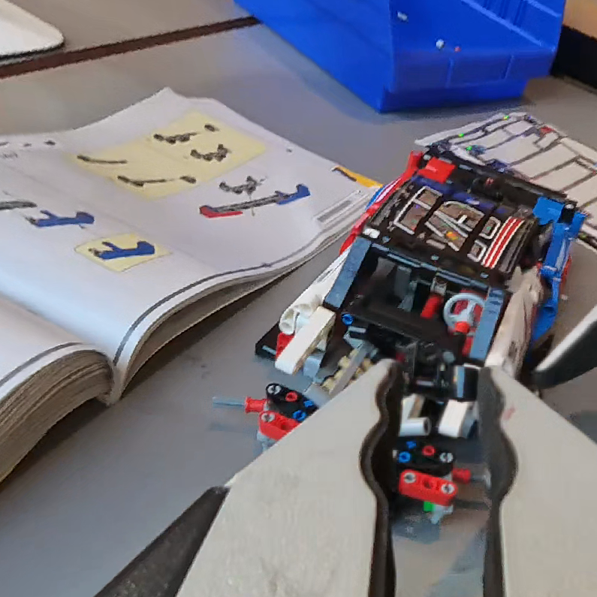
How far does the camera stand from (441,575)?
22.3 centimetres

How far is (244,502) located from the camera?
91mm

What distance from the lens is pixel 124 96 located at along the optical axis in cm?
54.2

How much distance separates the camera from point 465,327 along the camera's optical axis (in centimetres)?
27.0

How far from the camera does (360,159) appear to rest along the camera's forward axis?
507 mm

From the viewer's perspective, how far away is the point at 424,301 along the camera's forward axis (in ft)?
0.975

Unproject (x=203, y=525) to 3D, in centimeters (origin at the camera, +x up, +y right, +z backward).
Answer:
(-3.4, -1.3, -8.8)

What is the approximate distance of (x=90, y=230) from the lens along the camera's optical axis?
34.8 centimetres

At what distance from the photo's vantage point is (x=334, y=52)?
0.608 meters

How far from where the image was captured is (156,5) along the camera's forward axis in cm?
70.8
